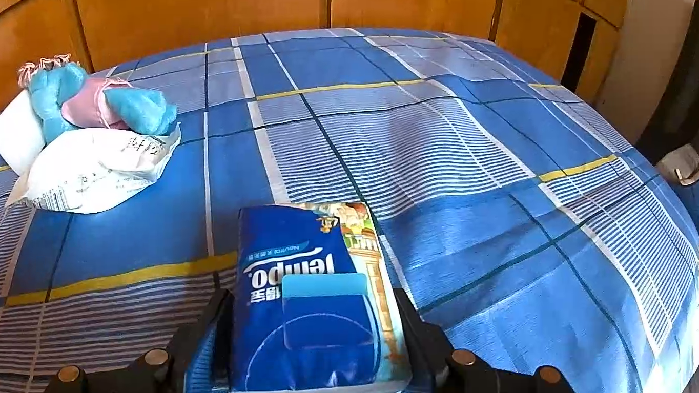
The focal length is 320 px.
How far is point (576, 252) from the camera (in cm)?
13.2
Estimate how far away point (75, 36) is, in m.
0.32
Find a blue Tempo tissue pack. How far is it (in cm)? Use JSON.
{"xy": [315, 300], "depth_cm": 9.2}
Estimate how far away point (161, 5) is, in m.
0.35
